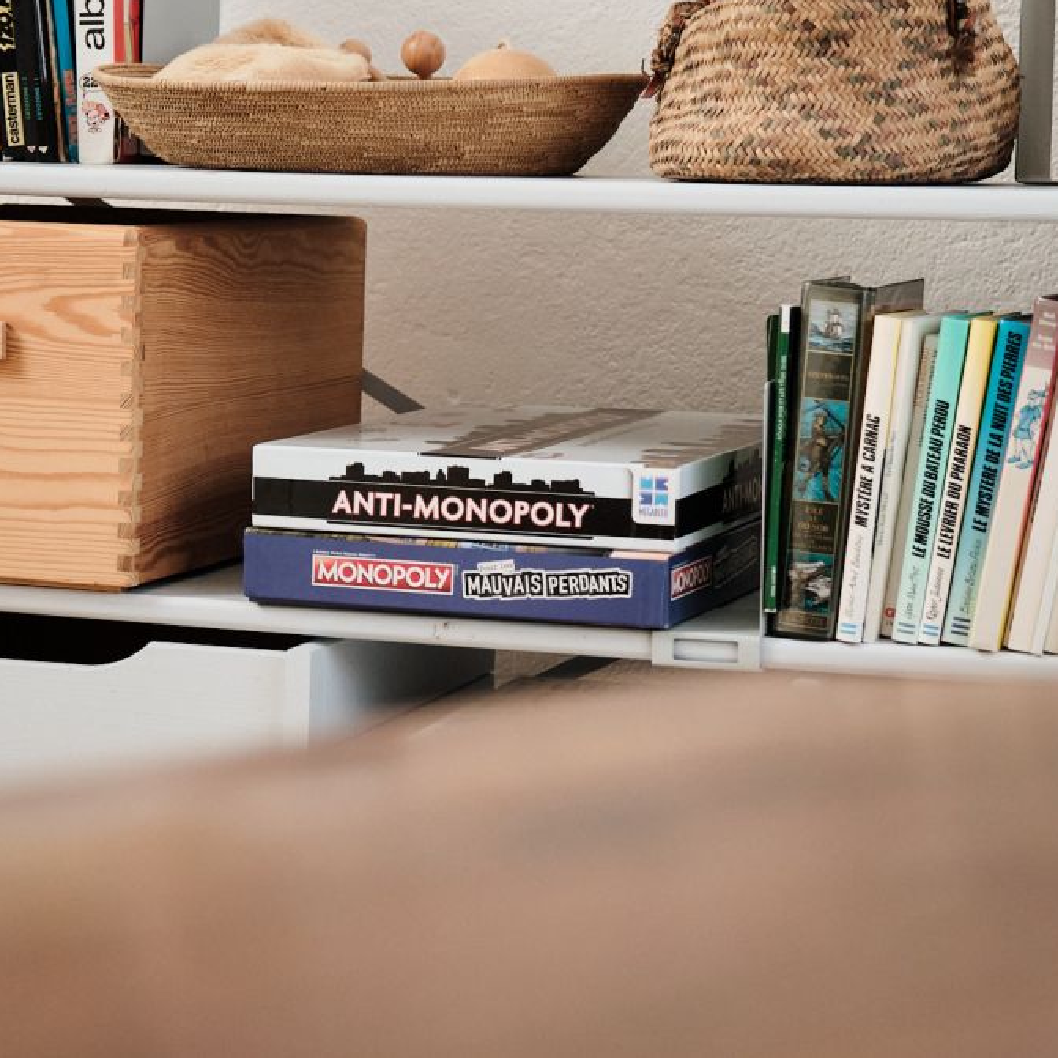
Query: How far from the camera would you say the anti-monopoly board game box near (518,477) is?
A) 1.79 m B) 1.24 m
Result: A) 1.79 m
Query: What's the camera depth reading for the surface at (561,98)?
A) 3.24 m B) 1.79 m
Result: B) 1.79 m
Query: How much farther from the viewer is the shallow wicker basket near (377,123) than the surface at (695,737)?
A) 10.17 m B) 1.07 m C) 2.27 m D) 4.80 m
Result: B) 1.07 m
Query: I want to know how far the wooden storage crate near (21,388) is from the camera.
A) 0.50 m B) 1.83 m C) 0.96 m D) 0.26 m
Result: B) 1.83 m
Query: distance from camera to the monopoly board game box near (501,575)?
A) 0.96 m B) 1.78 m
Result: B) 1.78 m
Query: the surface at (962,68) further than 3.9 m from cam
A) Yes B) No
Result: B) No
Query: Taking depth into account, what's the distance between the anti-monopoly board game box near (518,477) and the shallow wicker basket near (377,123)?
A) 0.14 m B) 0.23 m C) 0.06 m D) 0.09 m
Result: B) 0.23 m
